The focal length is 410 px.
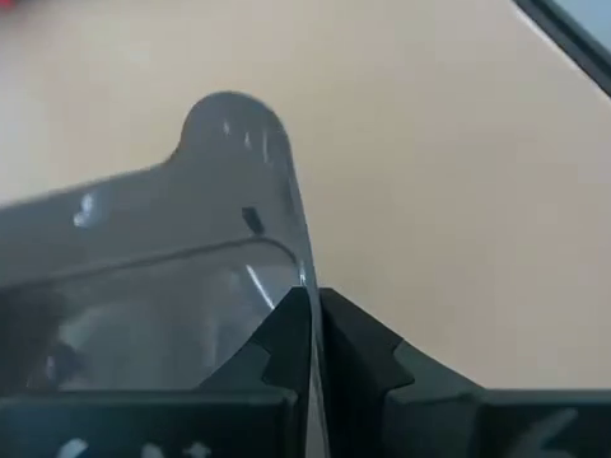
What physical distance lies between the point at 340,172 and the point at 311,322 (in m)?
0.147

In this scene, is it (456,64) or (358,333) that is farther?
(456,64)

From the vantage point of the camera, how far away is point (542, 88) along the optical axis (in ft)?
0.786

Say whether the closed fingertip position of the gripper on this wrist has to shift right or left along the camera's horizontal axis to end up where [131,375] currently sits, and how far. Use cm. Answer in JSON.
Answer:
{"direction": "left", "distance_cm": 8.2}

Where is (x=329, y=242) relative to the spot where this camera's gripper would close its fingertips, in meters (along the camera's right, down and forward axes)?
(0.009, -0.013, 0.099)

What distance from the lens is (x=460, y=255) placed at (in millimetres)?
210

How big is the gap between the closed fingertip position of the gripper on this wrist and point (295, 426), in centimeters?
7.3

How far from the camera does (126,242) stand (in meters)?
0.198

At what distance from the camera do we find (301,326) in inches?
3.15

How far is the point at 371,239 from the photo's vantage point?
21.1cm

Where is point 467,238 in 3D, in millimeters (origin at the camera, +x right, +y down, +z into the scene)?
(81, 5, 213)

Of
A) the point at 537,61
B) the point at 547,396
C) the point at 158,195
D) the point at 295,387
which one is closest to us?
the point at 547,396

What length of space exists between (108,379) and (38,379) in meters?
0.035

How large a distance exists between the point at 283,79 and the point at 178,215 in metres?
0.107

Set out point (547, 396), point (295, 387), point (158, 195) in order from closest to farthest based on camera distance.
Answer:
point (547, 396), point (295, 387), point (158, 195)

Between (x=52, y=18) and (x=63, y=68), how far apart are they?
50 millimetres

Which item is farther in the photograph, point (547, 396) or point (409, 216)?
point (409, 216)

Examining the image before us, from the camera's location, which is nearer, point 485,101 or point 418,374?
point 418,374

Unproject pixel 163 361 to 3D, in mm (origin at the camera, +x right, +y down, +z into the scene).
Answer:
(-65, 61, 184)

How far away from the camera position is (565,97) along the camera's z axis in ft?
0.779

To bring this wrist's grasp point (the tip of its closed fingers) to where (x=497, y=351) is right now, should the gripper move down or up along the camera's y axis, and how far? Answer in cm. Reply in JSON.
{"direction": "down", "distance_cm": 3.6}

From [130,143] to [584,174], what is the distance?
0.245m

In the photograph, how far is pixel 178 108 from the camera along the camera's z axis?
236 millimetres

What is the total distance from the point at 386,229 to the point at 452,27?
141mm

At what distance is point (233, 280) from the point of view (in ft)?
0.638

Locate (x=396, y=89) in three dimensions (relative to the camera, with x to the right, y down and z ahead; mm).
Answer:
(52, -80, 241)

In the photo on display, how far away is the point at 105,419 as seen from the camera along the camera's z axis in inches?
1.31
